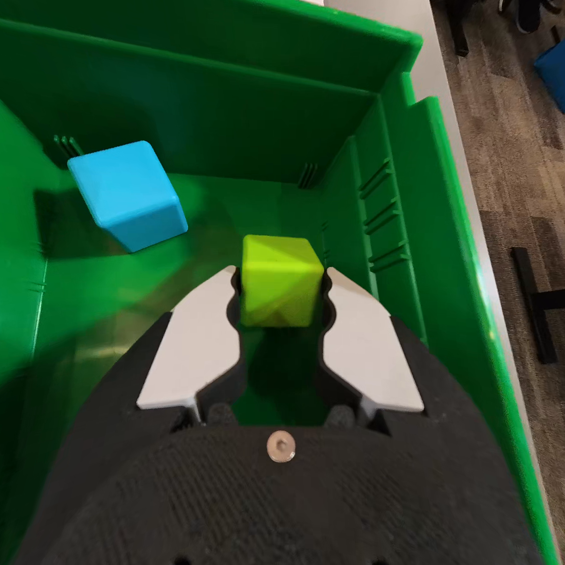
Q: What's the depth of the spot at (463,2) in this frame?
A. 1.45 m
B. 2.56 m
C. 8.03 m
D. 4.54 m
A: A. 1.45 m
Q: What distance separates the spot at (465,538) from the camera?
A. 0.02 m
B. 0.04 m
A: B. 0.04 m
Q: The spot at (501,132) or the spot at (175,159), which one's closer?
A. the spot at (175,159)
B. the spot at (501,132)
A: A. the spot at (175,159)
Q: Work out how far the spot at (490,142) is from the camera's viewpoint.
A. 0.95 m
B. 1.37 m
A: B. 1.37 m
